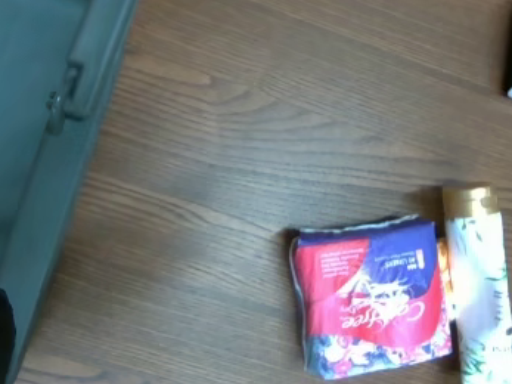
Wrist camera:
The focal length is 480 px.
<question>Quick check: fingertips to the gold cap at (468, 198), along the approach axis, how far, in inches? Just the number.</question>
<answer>12.0</answer>
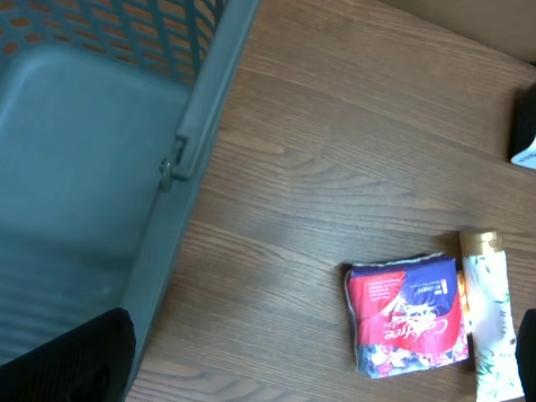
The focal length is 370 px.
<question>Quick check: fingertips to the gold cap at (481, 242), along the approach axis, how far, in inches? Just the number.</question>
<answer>11.9</answer>
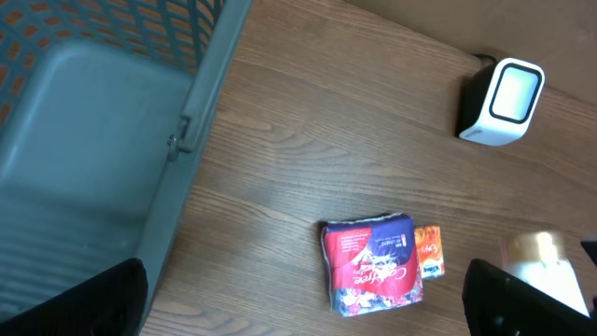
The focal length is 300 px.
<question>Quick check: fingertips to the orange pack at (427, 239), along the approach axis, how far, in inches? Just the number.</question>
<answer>11.5</answer>
